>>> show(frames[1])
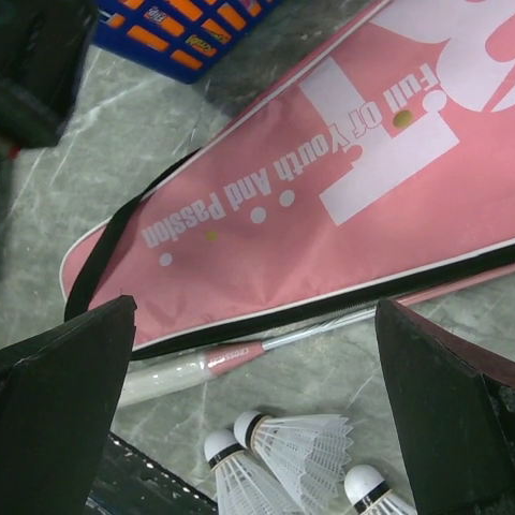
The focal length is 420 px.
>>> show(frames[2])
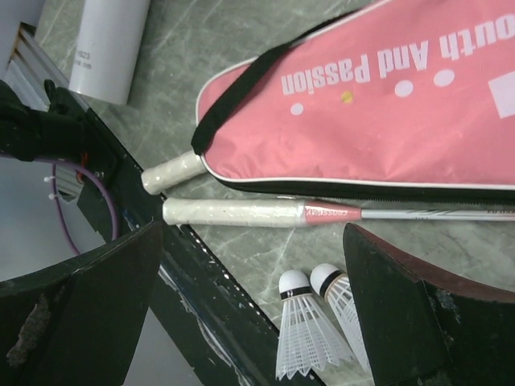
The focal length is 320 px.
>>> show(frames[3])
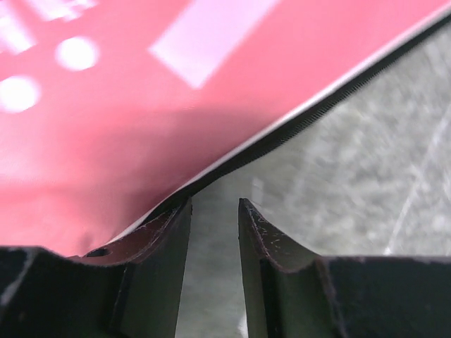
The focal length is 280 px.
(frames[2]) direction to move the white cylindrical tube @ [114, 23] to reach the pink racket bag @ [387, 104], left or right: right
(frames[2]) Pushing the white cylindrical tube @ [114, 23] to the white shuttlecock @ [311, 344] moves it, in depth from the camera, closer
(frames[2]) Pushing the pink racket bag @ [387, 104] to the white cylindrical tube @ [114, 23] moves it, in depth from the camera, farther
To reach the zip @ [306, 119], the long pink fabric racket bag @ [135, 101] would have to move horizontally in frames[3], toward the right.
